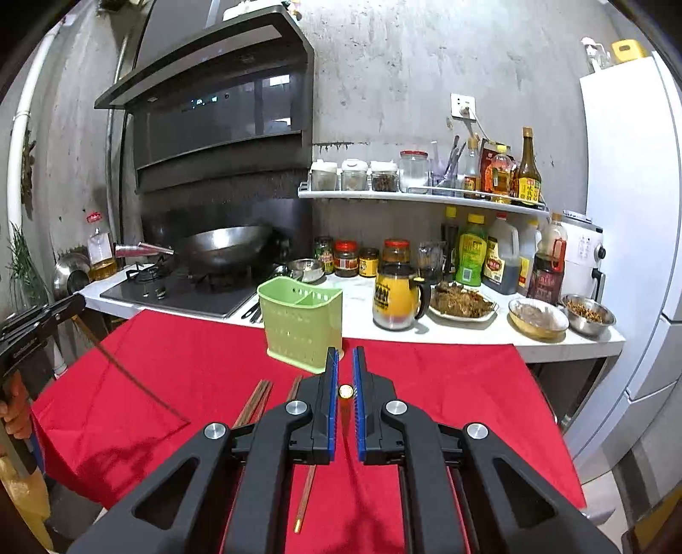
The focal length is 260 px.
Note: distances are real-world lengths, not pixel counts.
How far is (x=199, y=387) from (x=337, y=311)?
0.278 meters

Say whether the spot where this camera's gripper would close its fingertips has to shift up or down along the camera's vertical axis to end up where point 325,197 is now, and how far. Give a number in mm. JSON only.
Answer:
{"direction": "up", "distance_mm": 311}

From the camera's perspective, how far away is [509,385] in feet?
1.244

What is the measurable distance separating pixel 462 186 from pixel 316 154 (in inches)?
19.39

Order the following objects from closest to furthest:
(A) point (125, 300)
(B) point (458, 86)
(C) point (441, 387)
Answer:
1. (C) point (441, 387)
2. (B) point (458, 86)
3. (A) point (125, 300)

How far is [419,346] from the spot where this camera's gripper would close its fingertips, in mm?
417

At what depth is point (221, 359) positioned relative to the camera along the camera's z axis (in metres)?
0.462

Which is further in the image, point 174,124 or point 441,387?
point 174,124

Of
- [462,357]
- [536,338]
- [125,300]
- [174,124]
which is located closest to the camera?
[462,357]

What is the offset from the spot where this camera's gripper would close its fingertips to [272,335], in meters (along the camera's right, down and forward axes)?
(-0.132, 0.043, 0.332)

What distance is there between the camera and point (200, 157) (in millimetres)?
828

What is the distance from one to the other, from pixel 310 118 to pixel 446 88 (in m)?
0.477

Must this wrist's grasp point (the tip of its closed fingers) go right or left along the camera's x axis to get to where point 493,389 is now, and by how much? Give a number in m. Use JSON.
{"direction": "right", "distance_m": 0.256}

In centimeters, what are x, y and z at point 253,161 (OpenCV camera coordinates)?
(-32.4, -46.3, 81.5)

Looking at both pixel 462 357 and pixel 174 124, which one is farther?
pixel 174 124

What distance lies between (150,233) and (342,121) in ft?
3.448

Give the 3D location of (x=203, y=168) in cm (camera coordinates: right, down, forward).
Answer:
(-55.5, -48.5, 84.6)

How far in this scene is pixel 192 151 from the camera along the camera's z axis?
79.4 cm

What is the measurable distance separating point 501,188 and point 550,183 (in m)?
0.294

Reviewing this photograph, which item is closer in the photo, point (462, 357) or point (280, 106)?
point (462, 357)

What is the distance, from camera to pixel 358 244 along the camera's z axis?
35.91 inches

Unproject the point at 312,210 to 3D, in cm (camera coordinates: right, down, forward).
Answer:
(-11.2, -28.2, 88.9)

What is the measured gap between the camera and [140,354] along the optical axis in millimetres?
442

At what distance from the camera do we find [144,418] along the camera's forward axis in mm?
296

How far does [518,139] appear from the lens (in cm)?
65.2

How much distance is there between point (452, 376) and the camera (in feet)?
1.375

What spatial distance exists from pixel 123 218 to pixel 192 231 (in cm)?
58.9
